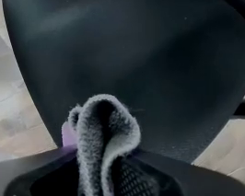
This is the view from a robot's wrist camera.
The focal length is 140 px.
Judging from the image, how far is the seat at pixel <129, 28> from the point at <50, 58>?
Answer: 125 mm
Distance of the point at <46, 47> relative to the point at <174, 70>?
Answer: About 186 mm apart.
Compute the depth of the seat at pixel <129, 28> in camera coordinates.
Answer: 191 mm or so.
